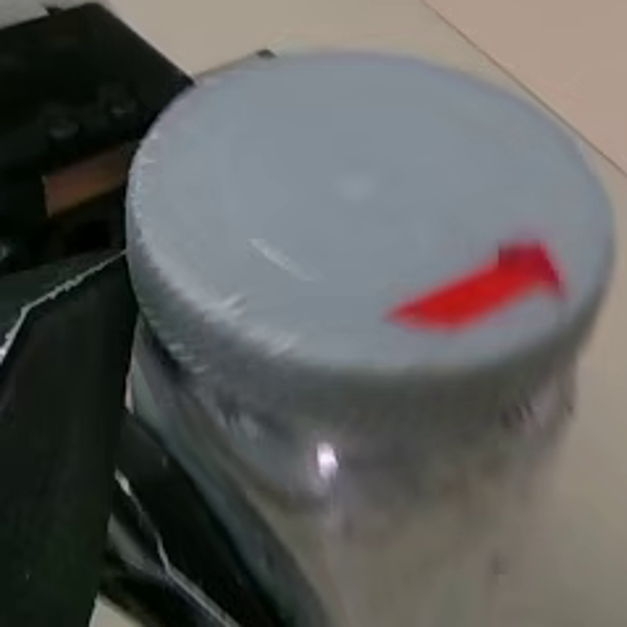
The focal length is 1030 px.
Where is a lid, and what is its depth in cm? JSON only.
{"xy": [371, 237], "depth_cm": 9.5}
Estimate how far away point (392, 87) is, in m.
0.117
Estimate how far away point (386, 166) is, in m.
0.103
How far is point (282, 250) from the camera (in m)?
0.093
